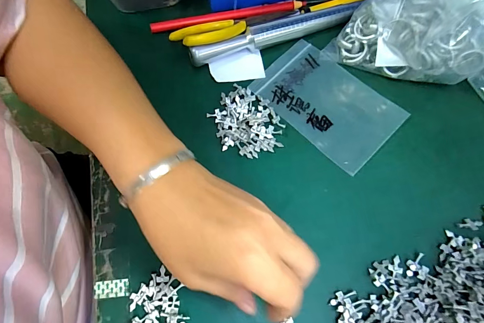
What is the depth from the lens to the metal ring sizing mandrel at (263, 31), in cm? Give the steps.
Edges: (190, 55), (356, 8)
Physical size across the view ≈ 16.8 cm
Size in pixels = √((356 − 190)² + (55 − 8)²) = 173 px
Focal length ≈ 300 px
Depth = focal length × physical size ÷ size in pixels = 300 × 16.8 ÷ 173 = 29.1 cm
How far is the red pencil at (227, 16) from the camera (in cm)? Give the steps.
Edges: (150, 29), (305, 3)
Physical size across the view ≈ 16.3 cm
Size in pixels = √((305 − 150)² + (29 − 3)²) = 157 px
Depth = focal length × physical size ÷ size in pixels = 300 × 16.3 ÷ 157 = 31.1 cm
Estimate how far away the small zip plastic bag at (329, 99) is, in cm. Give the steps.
Edges: (278, 57), (380, 148)
Physical size across the view ≈ 12.8 cm
Size in pixels = √((380 − 278)² + (148 − 57)²) = 137 px
Depth = focal length × physical size ÷ size in pixels = 300 × 12.8 ÷ 137 = 28.0 cm
